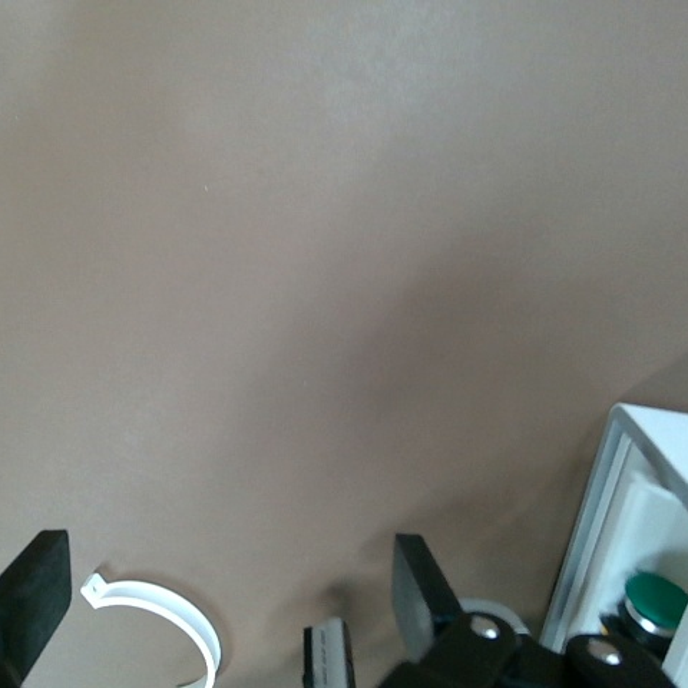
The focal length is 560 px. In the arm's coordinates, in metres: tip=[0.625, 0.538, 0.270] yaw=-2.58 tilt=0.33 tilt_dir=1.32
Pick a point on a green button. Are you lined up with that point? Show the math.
Green button: at (657, 598)
Going straight down, the gripper lands at: (343, 305)
Offset right in the image ≈ 0.237 m
Offset up in the image ≈ -0.195 m
Image right, in the arm's axes = (cos(yaw), sin(yaw)) = (cos(-2.58), sin(-2.58)) = (-0.846, -0.533)
Image up, in the arm's axes = (-sin(yaw), cos(yaw)) = (0.533, -0.846)
Move = offset right * image right + offset up * image up = 0.237 * (-0.846, -0.533) + (-0.195) * (0.533, -0.846) = (-0.304, 0.039) m
New position = tip + move = (0.625, 0.538) + (-0.304, 0.039) = (0.321, 0.577) m
Distance to move = sqrt((-0.304)^2 + 0.039^2) = 0.306 m
Lined up (within 0.02 m)? 0.306 >= 0.02, so no
